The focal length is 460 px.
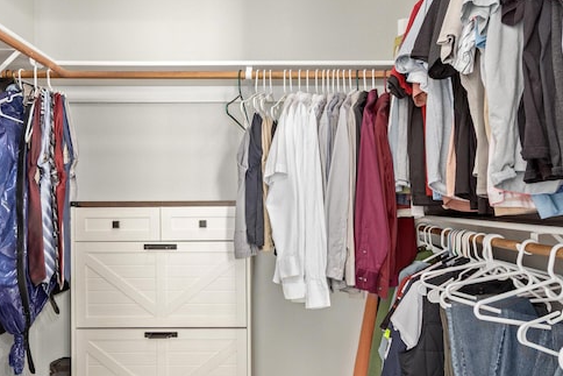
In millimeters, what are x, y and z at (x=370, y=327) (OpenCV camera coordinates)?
(460, 725, 2391)

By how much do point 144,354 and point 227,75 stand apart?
4.53 feet

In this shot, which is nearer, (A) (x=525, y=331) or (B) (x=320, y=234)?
(A) (x=525, y=331)

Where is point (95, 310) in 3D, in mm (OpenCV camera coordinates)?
(-900, 592, 2191)

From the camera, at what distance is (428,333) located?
54.4 inches

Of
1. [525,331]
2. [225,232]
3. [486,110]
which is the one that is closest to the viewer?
[525,331]

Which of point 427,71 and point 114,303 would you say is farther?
point 114,303

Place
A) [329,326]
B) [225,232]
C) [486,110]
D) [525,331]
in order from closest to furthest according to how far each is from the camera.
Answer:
[525,331], [486,110], [225,232], [329,326]

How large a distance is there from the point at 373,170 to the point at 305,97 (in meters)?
0.46

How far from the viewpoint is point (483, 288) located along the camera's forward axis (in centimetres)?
141

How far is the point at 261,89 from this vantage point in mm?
2573

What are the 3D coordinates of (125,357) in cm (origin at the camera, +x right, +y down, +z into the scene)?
(-75, 82, 217)

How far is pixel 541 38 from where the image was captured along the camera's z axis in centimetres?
92

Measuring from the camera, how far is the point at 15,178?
1.87m

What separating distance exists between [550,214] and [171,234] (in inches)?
63.9

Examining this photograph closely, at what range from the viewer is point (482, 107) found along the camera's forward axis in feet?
3.82

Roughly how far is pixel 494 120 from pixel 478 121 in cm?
14

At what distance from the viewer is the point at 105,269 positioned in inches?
86.4

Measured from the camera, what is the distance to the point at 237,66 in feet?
7.14

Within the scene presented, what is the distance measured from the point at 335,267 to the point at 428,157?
2.05 ft

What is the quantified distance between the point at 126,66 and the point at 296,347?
68.7 inches

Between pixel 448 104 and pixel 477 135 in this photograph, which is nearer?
pixel 477 135

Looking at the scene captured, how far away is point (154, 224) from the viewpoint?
86.6 inches
